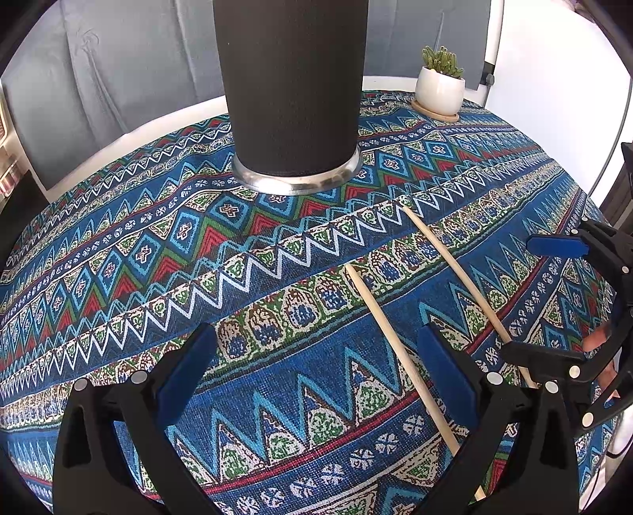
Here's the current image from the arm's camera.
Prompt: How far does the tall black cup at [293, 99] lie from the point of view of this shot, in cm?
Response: 12.5 cm

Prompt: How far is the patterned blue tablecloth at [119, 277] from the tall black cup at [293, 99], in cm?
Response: 16.6 cm

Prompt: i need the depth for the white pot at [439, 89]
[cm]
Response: 25.7 cm

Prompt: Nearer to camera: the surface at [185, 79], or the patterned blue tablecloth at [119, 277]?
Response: The patterned blue tablecloth at [119, 277]

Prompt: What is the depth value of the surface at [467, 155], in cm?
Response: 22.8 cm

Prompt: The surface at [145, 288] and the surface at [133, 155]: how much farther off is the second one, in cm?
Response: 10.8 cm

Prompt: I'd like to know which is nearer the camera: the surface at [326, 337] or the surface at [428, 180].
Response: The surface at [326, 337]

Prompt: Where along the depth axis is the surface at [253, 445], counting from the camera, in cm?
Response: 8.2 cm

